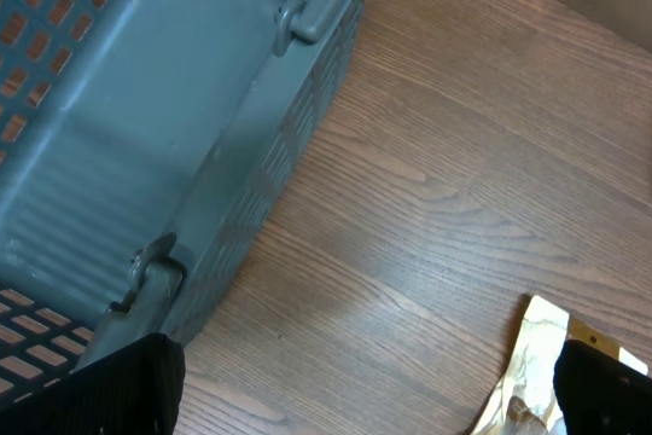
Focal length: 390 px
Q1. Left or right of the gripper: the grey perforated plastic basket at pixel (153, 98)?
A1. left

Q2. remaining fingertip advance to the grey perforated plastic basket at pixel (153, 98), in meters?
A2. around 0.334 meters

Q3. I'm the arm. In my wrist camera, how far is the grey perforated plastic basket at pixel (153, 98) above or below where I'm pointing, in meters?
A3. 0.008 meters up

